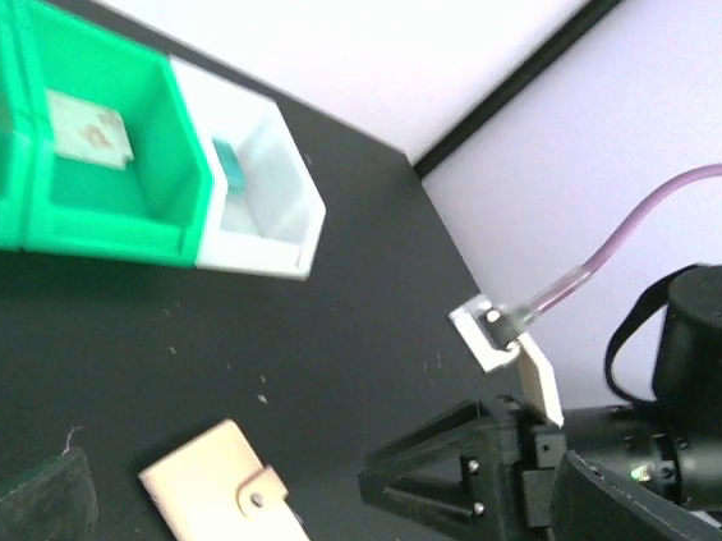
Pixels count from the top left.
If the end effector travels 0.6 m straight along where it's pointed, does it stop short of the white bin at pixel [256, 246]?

no

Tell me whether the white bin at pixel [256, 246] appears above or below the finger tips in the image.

above

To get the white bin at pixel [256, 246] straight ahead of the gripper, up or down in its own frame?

down

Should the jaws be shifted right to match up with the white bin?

no

